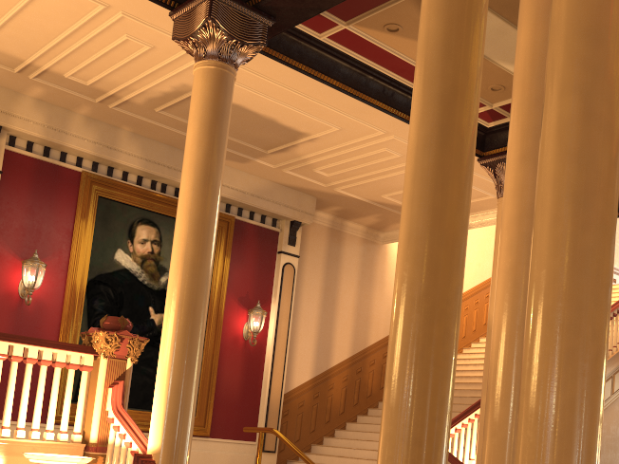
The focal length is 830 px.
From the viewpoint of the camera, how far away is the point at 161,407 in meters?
6.58

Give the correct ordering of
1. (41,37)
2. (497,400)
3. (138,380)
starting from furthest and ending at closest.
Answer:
(138,380)
(41,37)
(497,400)

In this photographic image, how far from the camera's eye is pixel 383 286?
610 inches

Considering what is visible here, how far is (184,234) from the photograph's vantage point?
22.8 ft

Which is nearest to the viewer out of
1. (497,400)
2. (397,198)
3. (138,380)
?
(497,400)

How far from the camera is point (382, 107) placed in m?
9.19

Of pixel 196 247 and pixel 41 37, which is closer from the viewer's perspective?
pixel 196 247

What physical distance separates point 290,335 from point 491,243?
19.2 feet

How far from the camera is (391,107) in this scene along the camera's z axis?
9.24 metres

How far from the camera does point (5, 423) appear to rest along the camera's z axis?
276 inches

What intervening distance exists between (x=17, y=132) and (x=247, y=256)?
3915 mm

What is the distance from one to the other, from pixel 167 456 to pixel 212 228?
75.6 inches

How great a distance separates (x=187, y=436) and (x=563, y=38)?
4.32 metres

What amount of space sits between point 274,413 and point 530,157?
915 centimetres

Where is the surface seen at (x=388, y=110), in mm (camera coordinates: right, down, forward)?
(849, -1290, 9239)

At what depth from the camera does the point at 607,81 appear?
3.59m

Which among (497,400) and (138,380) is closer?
(497,400)

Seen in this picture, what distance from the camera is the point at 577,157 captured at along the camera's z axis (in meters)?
3.51

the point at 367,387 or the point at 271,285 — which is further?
the point at 367,387

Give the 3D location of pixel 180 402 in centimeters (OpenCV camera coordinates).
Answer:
(-102, 138, 659)

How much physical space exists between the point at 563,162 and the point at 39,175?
358 inches

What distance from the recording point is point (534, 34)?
4.95 m

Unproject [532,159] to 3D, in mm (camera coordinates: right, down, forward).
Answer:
(1255, -401, 4742)
